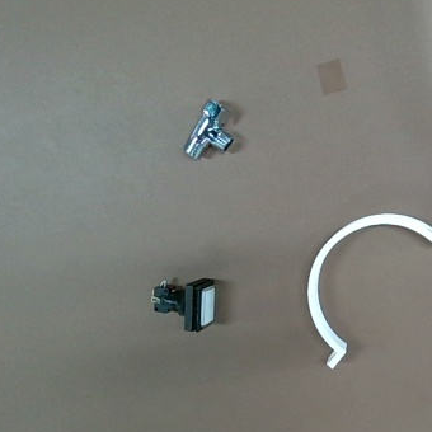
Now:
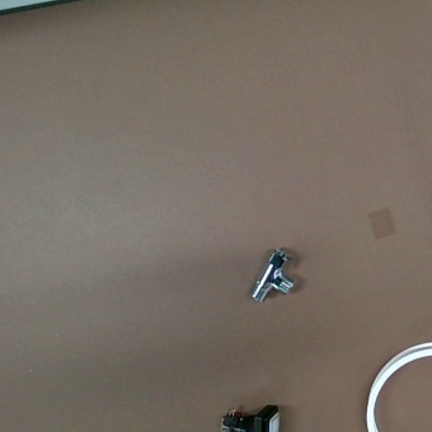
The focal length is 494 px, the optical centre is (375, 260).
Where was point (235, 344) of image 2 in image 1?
[168, 208]
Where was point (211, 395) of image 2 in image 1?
[142, 264]
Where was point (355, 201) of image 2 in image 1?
[302, 48]
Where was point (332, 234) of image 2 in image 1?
[276, 86]
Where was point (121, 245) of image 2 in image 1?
[41, 89]
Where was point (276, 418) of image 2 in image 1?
[210, 290]
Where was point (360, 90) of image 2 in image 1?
out of view
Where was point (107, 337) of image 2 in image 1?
[27, 194]
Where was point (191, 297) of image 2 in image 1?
[120, 153]
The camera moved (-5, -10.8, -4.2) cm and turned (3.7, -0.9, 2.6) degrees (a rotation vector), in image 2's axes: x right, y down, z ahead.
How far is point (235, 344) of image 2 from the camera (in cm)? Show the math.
Match in image 1: (168, 208)
Lens distortion: small
With the camera's turn undone = (168, 208) rotated by (-3.7, 0.9, -2.6) degrees = (176, 249)
Parallax in y = 249 - 344 = -95 px
Pixels from centre = 249 - 260 = -11 px
Depth = (focal length × move down - pixels from centre × move ahead) / parallax = (494 × (-10.8) - (-11) × (-4.2)) / (-95) = (-5335.2 - 46.2) / (-95) = -5381.4 / (-95) = 56.6 cm
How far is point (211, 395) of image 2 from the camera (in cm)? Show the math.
Match in image 1: (142, 264)
Lens distortion: small
With the camera's turn undone = (142, 264) rotated by (-3.7, 0.9, -2.6) degrees = (152, 306)
Parallax in y = 306 - 395 = -89 px
Pixels from centre = 306 - 260 = 46 px
Depth = (focal length × move down - pixels from centre × move ahead) / parallax = (494 × (-10.8) - 46 × (-4.2)) / (-89) = (-5335.2 - (-193.2)) / (-89) = -5142 / (-89) = 57.8 cm
